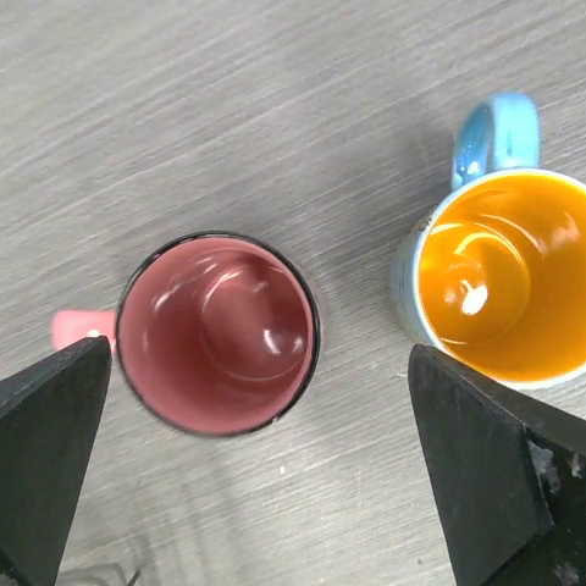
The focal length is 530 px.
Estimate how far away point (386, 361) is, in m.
0.323
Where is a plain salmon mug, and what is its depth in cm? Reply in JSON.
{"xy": [210, 329], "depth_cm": 33.4}
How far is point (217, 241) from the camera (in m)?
0.221
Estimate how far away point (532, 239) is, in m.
0.272
